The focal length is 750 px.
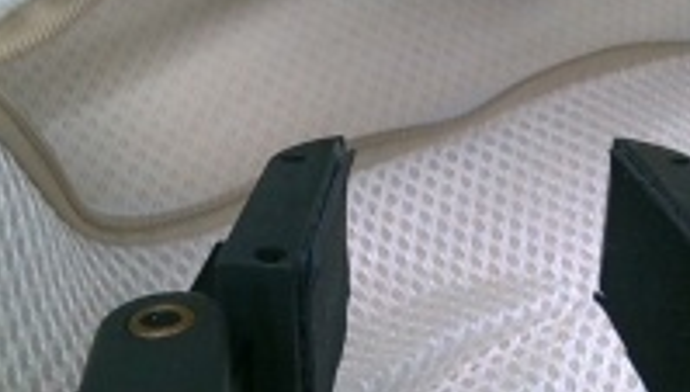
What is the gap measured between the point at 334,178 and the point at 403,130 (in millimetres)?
72

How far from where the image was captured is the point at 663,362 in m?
0.079

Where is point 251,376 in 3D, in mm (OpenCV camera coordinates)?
(-9, 19, 80)

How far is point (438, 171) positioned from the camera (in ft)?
0.527

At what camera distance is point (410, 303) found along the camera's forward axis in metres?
0.147

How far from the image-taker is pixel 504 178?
16.1 centimetres

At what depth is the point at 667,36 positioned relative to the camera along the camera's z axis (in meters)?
0.187

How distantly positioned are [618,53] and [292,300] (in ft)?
0.435

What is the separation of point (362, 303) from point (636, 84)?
0.278ft

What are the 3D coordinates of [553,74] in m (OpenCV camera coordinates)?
(0.050, -0.029, 0.176)

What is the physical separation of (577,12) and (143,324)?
15.1 cm

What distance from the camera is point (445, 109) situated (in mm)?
173

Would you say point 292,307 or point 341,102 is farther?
point 341,102

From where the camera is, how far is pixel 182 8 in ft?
0.591

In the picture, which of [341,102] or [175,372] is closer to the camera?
[175,372]

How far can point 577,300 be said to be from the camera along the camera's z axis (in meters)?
0.146

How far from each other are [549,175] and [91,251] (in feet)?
0.311

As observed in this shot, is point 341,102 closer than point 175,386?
No

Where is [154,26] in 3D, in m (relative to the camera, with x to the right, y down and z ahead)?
(-0.043, -0.039, 0.178)

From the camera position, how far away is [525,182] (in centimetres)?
16.1

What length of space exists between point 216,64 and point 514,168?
0.237 feet
